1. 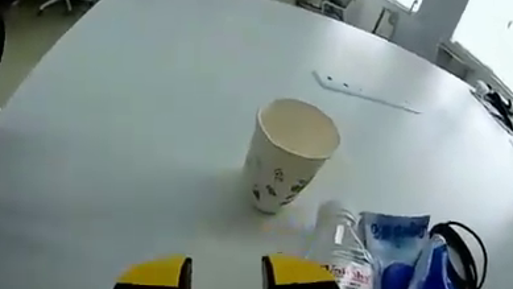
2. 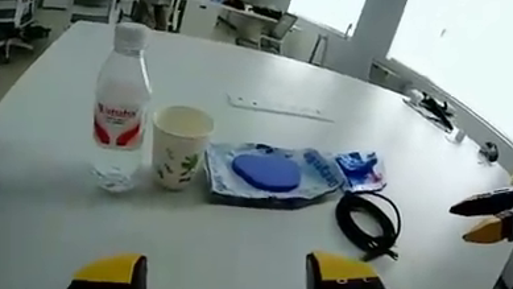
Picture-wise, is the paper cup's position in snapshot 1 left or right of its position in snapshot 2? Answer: Right.
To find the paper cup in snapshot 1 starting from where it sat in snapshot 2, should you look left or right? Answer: Right.
